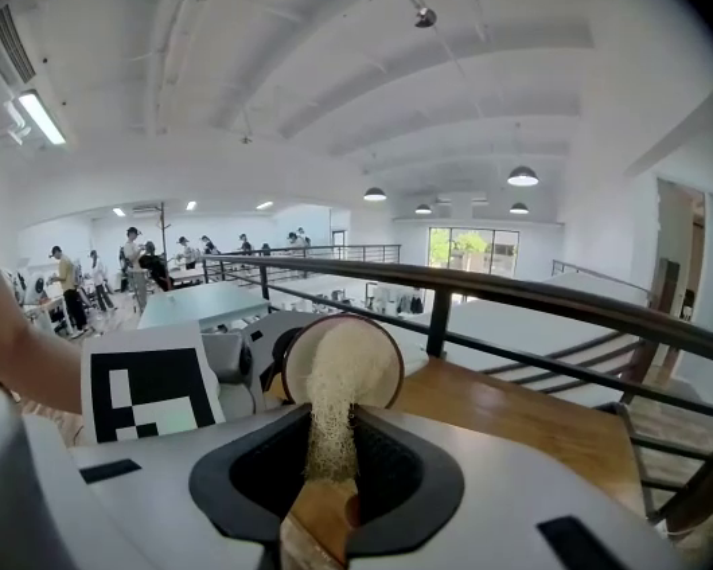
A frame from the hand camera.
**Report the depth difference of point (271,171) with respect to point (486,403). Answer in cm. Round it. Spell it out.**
three hundred centimetres

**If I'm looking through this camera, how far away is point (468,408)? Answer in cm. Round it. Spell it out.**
forty-two centimetres

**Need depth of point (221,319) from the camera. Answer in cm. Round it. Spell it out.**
ninety-eight centimetres

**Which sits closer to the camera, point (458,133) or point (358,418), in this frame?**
point (358,418)

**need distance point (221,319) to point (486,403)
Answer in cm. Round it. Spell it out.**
one hundred twenty-two centimetres

